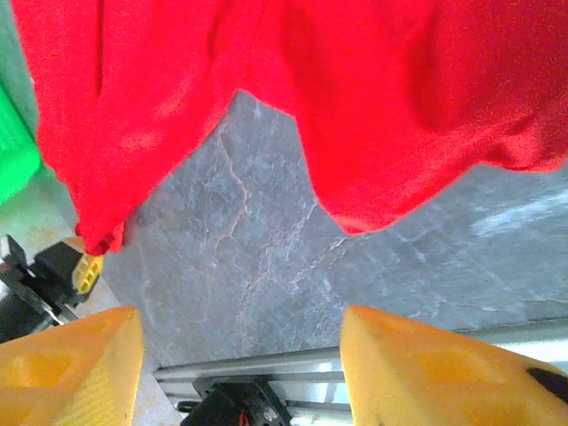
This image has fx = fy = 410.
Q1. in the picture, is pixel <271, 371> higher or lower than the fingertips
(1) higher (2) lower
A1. (2)

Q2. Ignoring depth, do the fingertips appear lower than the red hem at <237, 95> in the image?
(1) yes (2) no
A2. (1)

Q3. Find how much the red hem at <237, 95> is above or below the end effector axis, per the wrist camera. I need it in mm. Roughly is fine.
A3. 6mm up.

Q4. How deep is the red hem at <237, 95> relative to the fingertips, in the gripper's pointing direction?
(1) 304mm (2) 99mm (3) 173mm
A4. (3)

